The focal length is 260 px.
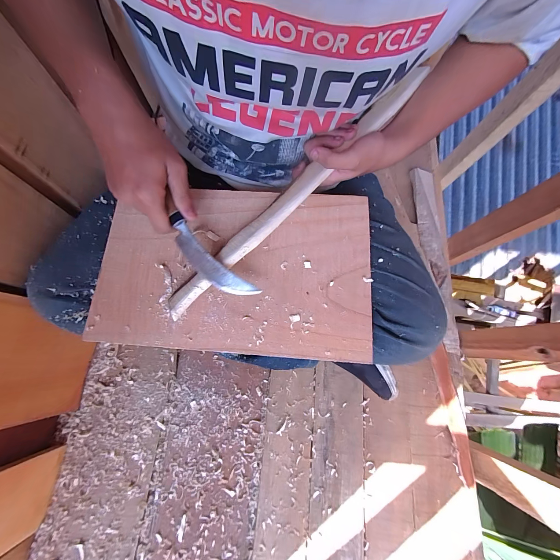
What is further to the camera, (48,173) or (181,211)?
(48,173)

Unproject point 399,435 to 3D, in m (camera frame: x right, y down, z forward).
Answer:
(0.217, 0.282, 0.474)

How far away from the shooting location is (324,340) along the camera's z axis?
0.291m

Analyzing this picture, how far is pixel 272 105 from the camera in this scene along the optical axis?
0.909ft

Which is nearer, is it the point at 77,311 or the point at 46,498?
the point at 77,311

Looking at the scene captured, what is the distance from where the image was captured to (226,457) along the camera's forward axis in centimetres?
45.7

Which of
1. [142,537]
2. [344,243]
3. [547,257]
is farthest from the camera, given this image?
[547,257]

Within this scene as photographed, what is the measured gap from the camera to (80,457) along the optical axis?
445mm

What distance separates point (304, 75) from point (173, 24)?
0.383 feet

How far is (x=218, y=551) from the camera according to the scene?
0.419 meters

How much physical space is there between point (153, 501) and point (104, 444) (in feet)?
0.414

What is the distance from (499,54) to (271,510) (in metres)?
0.703

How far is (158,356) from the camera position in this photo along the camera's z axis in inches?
19.40

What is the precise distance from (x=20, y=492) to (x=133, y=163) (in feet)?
1.620

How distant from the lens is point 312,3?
0.185 meters

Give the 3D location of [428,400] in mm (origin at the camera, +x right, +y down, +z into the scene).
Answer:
(279, 226, 490)

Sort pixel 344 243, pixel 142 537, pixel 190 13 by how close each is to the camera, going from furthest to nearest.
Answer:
pixel 142 537, pixel 344 243, pixel 190 13

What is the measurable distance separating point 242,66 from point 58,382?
505mm

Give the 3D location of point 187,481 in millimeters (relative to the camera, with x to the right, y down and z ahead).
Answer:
(-157, 342, 445)

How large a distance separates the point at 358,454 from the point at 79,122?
0.718 m

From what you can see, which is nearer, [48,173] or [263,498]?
[48,173]

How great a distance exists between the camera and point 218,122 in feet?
1.033

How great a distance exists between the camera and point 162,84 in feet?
1.060
